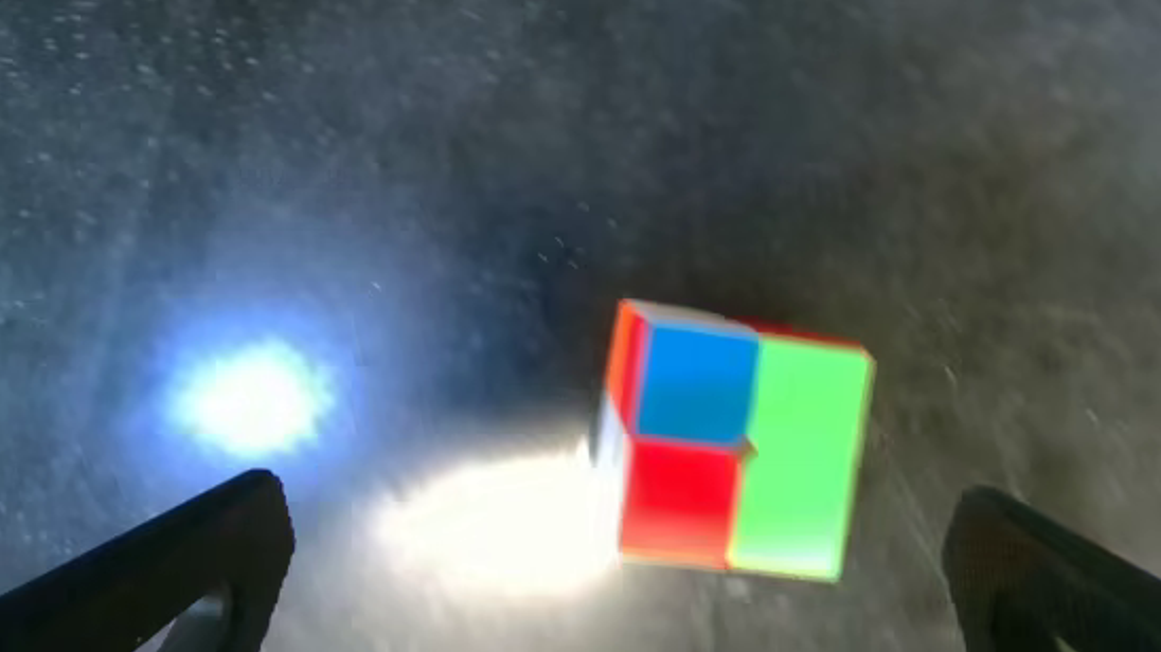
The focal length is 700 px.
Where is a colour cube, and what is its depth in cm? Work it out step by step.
Location: (734, 413)
Edge pixels: (707, 567), (748, 327)
Size in the image = sqrt((748 - 707)^2 + (567 - 327)^2) = 243 px
Real size: about 5.0 cm
Depth = focal length * real size / size in the image = 700 * 5.0 / 243 = 14.4 cm
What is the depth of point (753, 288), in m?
0.193
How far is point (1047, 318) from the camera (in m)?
0.202
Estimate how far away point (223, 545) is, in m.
0.080
